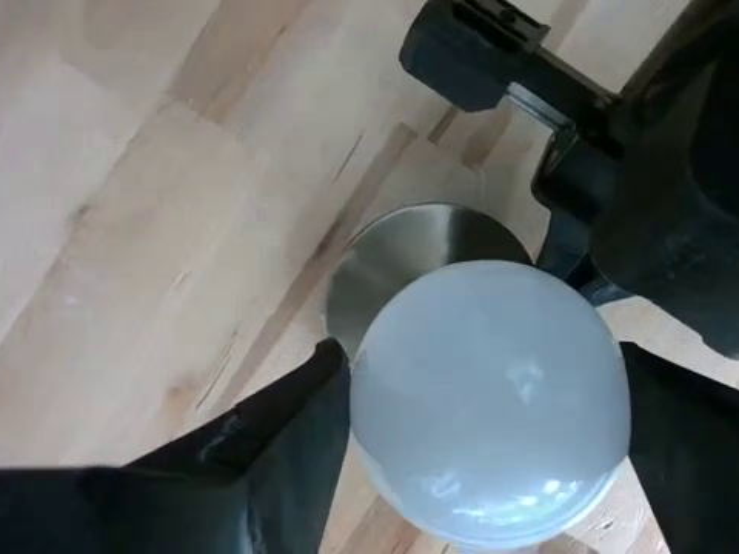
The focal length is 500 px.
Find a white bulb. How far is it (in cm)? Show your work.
Position in the image: (491, 394)
Edge pixels: (351, 405), (628, 405)
Apparent size = 628 - 351 = 277 px
Real size ≈ 5.3 cm
Depth = focal length * real size / apparent size = 500 * 5.3 / 277 = 9.6 cm
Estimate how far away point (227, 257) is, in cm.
22.4
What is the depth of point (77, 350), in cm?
21.8
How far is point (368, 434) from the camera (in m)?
0.10
